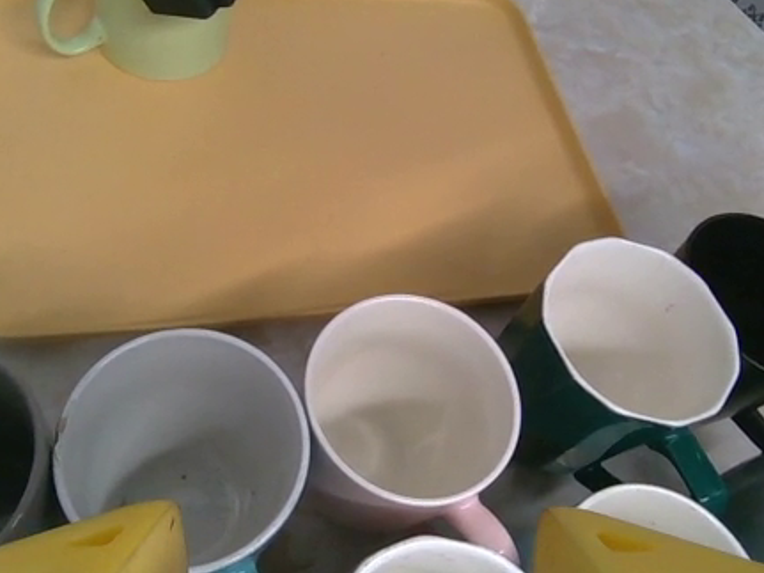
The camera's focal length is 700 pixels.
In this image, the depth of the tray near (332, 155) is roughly 43 cm.
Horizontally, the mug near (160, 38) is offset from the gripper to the left.
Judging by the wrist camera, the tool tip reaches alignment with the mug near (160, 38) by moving up.
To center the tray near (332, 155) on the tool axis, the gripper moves 2 cm to the left and 5 cm down.
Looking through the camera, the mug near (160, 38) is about 41 cm away.
